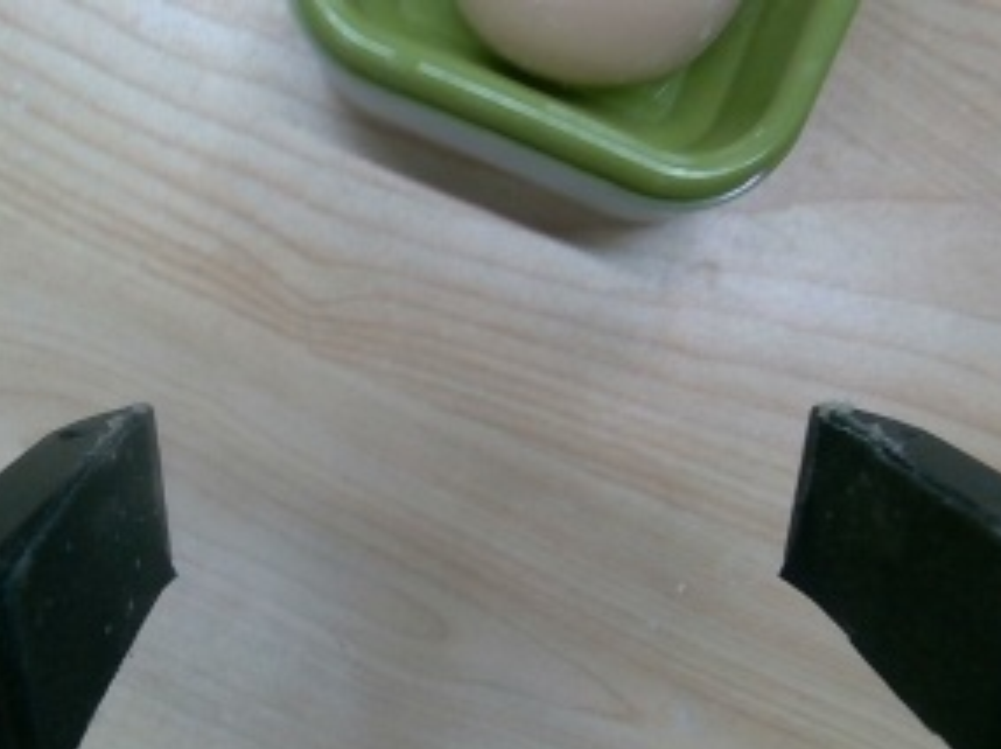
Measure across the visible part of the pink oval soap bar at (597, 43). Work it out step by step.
True size ≈ 3.7 cm
Edges: (488, 43), (708, 43)
Size in pixels = 708 - 488 = 220 px
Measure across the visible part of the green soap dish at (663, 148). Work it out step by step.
True size ≈ 7.7 cm
Edges: (358, 108), (810, 108)
Size in pixels = 810 - 358 = 452 px
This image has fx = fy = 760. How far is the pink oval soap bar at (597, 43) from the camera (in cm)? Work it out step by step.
Distance from the camera = focal length * true size / size in pixels = 760 * 3.7 / 220 = 12.8 cm
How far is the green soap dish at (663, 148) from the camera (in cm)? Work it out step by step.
Distance from the camera = focal length * true size / size in pixels = 760 * 7.7 / 452 = 12.9 cm
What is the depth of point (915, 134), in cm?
15.8
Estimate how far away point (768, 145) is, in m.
0.125
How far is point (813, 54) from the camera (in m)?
0.123
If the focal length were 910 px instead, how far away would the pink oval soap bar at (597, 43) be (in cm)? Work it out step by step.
Distance from the camera = focal length * true size / size in pixels = 910 * 3.7 / 220 = 15.3 cm
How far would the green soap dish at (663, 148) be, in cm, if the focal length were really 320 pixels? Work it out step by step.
Distance from the camera = focal length * true size / size in pixels = 320 * 7.7 / 452 = 5.5 cm
